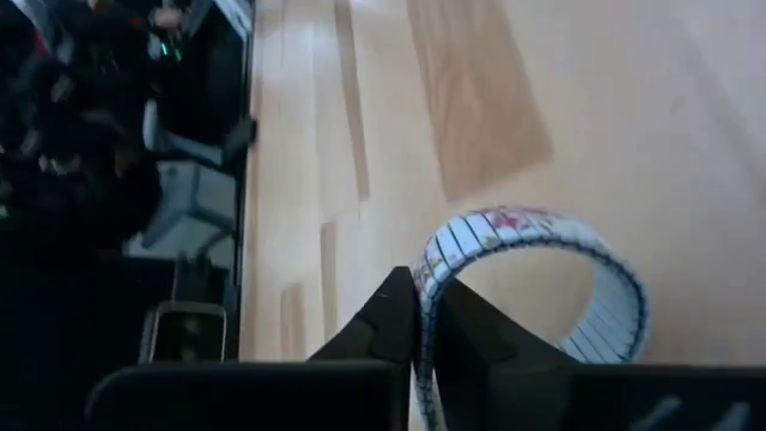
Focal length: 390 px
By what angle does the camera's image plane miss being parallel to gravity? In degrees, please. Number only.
41

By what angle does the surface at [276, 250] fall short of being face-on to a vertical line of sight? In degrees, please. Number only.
0

